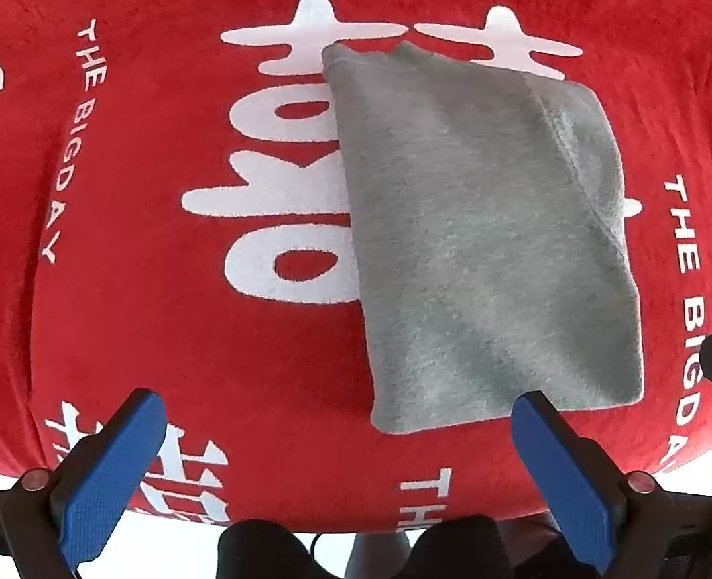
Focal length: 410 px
Q1. What's the z-distance of the spot at pixel (235, 131) from the camera?
A1. Approximately 327 mm.

Q2. Compute the depth of the spot at pixel (509, 105) in camera coordinates.
A2. Approximately 268 mm.

Q3. Give me the depth of the spot at pixel (49, 363).
A3. Approximately 307 mm.

Q4. Estimate how far from the lens the spot at pixel (243, 488) is.
A4. Approximately 301 mm.

Q5. Straight-line distance, the spot at pixel (110, 442) to the spot at pixel (126, 367)?
A5. Approximately 256 mm.

